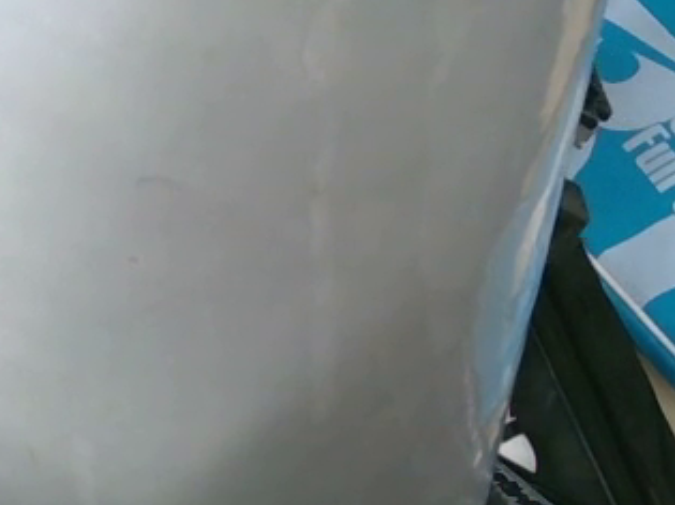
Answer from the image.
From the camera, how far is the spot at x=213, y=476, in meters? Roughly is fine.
0.07 meters.
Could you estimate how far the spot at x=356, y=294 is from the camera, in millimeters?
64 millimeters.
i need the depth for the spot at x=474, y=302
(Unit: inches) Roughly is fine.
3 inches.
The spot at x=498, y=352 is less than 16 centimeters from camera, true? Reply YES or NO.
YES.
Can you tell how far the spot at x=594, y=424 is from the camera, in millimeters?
349 millimeters.
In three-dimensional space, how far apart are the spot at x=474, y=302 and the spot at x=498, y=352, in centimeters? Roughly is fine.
1 centimeter.
